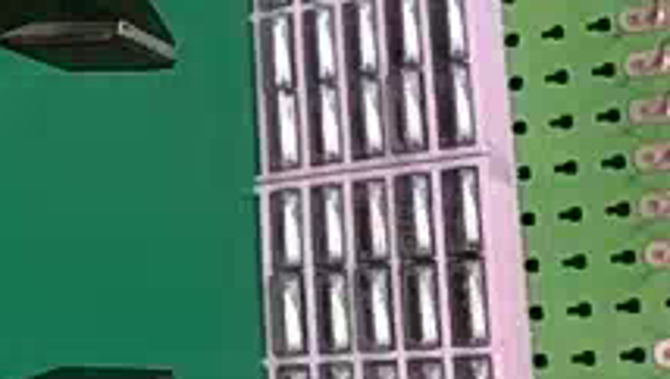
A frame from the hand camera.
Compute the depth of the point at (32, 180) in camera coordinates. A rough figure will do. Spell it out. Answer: forty-five centimetres
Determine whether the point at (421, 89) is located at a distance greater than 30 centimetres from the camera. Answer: yes
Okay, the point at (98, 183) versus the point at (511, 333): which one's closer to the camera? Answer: the point at (98, 183)
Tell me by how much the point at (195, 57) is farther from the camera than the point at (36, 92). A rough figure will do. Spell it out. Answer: sixteen centimetres
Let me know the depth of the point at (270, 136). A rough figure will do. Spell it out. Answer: sixty-seven centimetres
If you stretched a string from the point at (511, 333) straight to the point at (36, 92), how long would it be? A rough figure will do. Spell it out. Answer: forty-two centimetres
